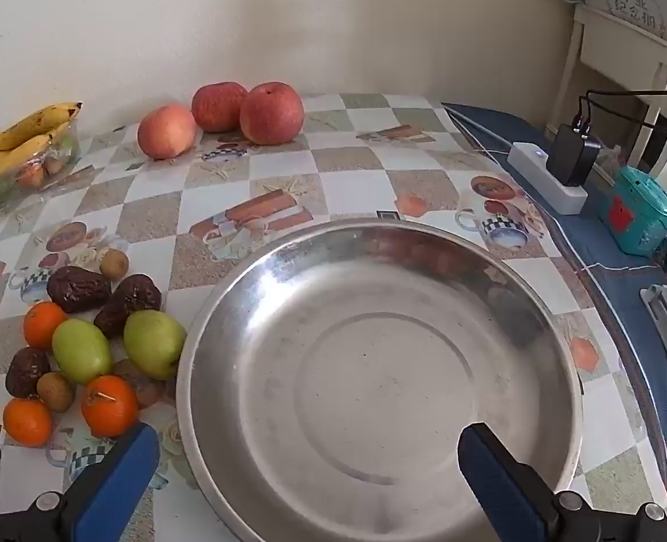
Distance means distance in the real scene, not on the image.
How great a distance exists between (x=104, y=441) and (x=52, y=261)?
205mm

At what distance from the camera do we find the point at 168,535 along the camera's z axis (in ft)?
0.43

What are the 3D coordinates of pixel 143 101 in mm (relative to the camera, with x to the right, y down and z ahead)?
(-288, -281, 457)

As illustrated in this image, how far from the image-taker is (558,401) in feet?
0.57

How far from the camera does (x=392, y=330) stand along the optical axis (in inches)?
9.03

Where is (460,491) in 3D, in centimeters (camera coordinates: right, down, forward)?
(7.3, 11.7, 15.8)

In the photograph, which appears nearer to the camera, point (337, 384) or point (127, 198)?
point (337, 384)

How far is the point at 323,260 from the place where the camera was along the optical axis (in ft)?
0.81

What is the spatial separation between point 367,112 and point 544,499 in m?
0.49

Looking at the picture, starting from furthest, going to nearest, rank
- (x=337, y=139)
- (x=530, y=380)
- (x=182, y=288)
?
1. (x=337, y=139)
2. (x=182, y=288)
3. (x=530, y=380)

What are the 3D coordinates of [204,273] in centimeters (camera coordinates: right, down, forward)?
(-9.8, 0.0, 25.8)

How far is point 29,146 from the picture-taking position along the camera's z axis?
33.3 centimetres

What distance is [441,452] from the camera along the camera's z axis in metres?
0.17

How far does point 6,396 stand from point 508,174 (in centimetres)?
52.7

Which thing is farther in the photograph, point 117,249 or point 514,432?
point 117,249

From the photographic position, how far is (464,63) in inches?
19.43

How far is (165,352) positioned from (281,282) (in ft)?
0.29

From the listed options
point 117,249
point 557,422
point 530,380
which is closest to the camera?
point 557,422

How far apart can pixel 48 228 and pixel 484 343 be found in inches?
17.15

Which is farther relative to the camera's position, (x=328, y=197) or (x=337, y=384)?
(x=328, y=197)

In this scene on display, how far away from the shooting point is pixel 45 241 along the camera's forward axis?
0.28m

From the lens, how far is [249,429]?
17.7cm

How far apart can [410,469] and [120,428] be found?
0.539ft
